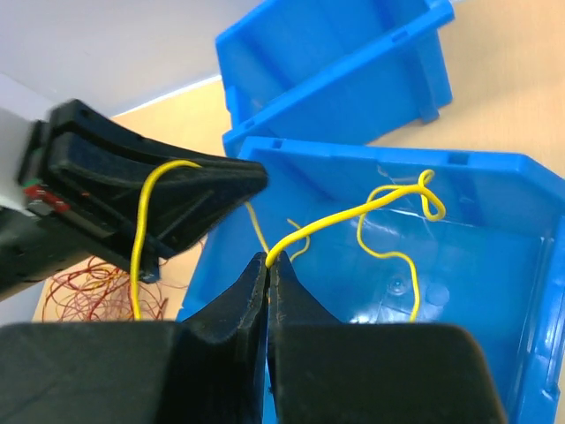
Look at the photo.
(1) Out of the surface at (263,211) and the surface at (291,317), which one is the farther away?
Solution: the surface at (263,211)
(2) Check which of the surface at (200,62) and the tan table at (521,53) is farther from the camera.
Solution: the surface at (200,62)
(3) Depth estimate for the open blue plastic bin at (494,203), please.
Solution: around 22.3 cm
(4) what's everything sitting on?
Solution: It's all on a light tan tabletop.
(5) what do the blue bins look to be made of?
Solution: plastic, by the look of it
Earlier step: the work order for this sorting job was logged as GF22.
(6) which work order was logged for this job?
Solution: The work order logged was GF22.
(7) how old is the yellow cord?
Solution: can't tell from the photo
